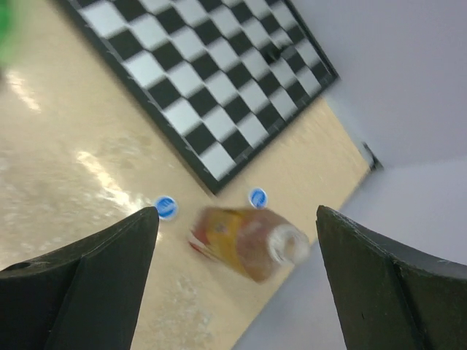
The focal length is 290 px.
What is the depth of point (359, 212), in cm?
49.3
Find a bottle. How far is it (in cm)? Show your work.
Pixel: (253, 240)
Edge pixels: (235, 270), (267, 209)
Apparent size = √((267 − 235)² + (270 − 209)²) = 69 px
Actual size ≈ 6.2 cm
Distance from the camera = focal length × actual size ÷ apparent size = 290 × 6.2 ÷ 69 = 26.1 cm
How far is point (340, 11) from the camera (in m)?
0.43
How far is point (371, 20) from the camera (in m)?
0.41
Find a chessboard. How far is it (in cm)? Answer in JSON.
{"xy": [222, 72], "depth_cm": 39.1}
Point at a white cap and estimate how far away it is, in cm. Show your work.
Pixel: (287, 243)
Edge pixels: (288, 224), (288, 263)
Apparent size = 263 − 224 = 39 px
Actual size ≈ 3.1 cm
Distance from the camera = focal length × actual size ÷ apparent size = 290 × 3.1 ÷ 39 = 23.1 cm
